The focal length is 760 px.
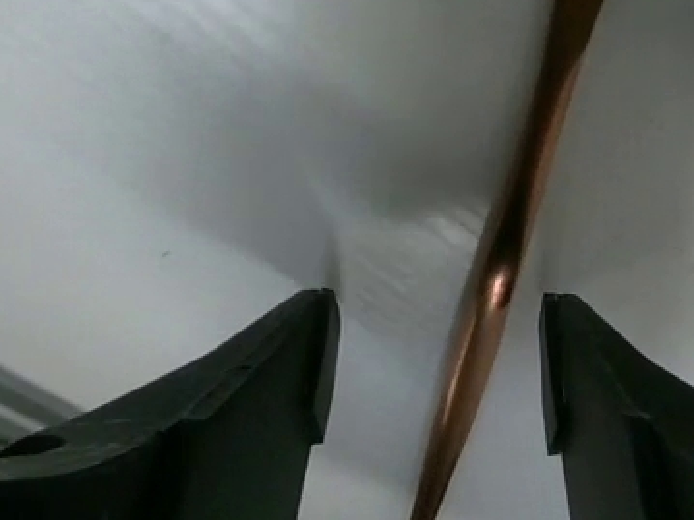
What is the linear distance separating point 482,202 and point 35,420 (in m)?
0.12

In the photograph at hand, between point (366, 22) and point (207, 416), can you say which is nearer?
point (207, 416)

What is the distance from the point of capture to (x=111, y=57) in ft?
0.43

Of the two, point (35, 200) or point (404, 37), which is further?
point (35, 200)

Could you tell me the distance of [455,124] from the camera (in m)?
0.13

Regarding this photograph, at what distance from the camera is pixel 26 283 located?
16.5cm

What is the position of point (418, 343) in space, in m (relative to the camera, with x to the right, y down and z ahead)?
(0.015, 0.017, 0.162)

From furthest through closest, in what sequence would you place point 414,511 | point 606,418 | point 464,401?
point 414,511, point 464,401, point 606,418

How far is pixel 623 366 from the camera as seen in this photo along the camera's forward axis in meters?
0.10

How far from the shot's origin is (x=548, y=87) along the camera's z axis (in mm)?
125

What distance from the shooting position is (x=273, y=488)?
11.5cm

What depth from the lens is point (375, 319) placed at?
160 mm

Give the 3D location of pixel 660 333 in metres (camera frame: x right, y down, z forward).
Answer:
(0.065, 0.016, 0.152)

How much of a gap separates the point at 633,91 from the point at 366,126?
0.05 m

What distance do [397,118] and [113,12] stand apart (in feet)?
0.16

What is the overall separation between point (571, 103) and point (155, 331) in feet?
0.32

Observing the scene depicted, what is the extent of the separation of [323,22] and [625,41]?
0.05m

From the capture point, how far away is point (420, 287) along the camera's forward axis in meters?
0.15

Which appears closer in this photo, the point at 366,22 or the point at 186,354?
the point at 366,22

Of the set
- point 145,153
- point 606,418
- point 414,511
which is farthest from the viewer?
point 414,511

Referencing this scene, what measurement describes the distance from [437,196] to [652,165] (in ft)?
0.13

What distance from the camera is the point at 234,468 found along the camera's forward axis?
97mm

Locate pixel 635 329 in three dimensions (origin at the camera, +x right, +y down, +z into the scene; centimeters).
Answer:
(6.0, 1.5, 15.3)
